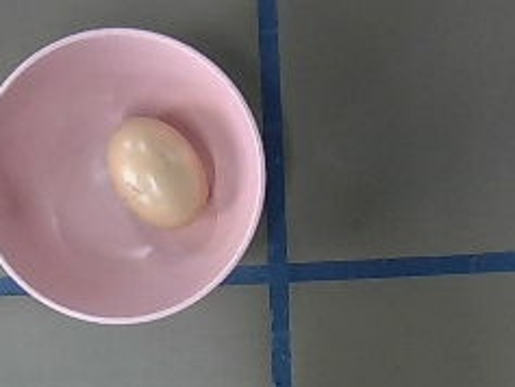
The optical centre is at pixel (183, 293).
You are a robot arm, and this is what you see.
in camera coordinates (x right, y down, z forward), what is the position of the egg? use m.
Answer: (-0.012, -0.058, 0.476)
